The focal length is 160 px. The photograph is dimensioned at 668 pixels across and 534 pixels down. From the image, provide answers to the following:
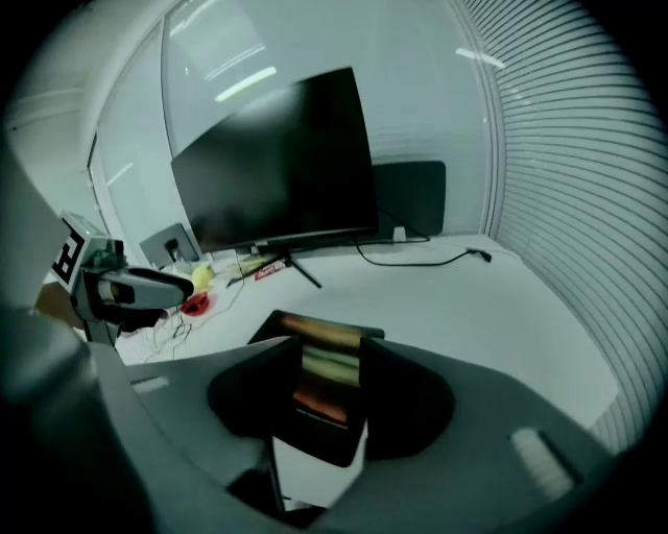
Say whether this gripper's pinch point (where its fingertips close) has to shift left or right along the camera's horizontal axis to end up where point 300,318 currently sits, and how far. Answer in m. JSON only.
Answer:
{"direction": "left", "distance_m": 0.057}

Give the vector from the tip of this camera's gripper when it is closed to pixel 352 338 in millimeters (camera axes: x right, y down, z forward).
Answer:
(38, 66, 132)

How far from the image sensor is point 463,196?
1.456 feet

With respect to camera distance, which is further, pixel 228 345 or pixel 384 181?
pixel 384 181

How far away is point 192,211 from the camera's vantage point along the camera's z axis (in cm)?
43.5

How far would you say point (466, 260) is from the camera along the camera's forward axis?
1.192 feet

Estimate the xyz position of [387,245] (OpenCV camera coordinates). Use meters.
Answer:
(0.184, -0.063, 0.513)

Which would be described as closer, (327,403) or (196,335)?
(327,403)

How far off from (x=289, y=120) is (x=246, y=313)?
0.45m

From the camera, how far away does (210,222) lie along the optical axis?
17.40 inches

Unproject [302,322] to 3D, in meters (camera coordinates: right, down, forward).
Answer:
(-0.058, 0.110, 0.284)

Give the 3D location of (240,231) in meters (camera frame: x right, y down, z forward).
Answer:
(-0.277, -0.100, 0.430)

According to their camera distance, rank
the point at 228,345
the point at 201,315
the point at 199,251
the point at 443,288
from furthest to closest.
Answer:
1. the point at 199,251
2. the point at 201,315
3. the point at 443,288
4. the point at 228,345

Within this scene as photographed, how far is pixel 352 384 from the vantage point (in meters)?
0.17

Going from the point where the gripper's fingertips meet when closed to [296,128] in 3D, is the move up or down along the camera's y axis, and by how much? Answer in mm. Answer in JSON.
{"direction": "up", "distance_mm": 347}

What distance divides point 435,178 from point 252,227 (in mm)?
570

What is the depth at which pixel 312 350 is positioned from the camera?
0.23 m

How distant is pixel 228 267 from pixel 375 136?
0.69 m

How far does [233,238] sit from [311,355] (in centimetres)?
42.3

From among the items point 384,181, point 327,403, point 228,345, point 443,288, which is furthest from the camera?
point 384,181

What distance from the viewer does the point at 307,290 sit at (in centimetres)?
37.9

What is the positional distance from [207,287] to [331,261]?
0.44 meters

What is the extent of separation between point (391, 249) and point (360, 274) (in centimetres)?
16.3

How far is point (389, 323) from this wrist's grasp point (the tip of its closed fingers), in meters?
0.19

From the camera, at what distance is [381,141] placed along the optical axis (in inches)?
16.20

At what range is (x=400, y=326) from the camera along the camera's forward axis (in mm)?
250

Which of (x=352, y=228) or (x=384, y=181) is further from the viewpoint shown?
(x=384, y=181)
